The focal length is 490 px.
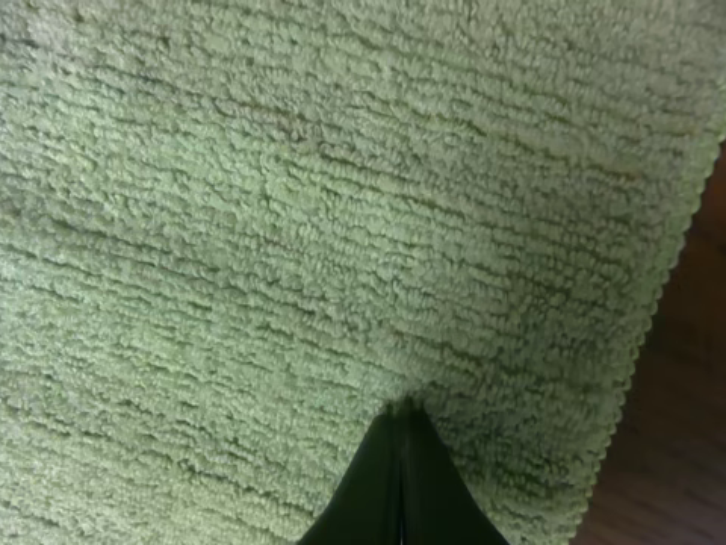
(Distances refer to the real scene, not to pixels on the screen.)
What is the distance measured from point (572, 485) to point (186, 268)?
8.3cm

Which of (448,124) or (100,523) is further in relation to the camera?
(100,523)

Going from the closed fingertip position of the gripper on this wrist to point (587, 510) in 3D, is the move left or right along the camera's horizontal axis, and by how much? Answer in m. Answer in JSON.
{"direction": "right", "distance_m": 0.037}

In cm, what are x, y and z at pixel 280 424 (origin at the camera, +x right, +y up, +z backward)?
(-1.6, -3.0, -9.9)

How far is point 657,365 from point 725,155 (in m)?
0.04

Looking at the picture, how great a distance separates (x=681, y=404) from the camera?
0.275 ft

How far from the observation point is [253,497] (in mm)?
104

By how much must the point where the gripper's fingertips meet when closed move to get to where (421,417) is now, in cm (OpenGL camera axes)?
(0.4, 0.9, 0.7)

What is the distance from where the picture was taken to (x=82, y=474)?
0.366 feet

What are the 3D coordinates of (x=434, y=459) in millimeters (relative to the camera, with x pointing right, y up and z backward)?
(11, -28, -72)

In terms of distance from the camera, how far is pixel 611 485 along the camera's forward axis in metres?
0.09

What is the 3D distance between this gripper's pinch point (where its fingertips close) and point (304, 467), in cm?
1.9

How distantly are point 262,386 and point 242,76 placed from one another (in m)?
0.06

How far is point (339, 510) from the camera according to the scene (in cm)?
6.0

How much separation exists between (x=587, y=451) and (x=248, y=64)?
9.1 cm

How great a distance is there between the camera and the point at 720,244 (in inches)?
3.02

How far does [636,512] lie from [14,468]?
0.13 metres

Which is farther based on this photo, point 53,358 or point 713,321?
point 53,358

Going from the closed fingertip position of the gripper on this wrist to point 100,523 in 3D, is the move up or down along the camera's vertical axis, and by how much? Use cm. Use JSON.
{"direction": "down", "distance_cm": 2.2}

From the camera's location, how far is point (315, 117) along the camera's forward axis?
3.33 inches

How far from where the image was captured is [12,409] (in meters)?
0.11

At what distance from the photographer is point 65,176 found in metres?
0.10

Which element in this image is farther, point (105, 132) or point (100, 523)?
point (100, 523)

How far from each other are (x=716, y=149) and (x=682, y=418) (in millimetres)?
47

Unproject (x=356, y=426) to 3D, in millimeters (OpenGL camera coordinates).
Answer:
(-1, -30, -96)
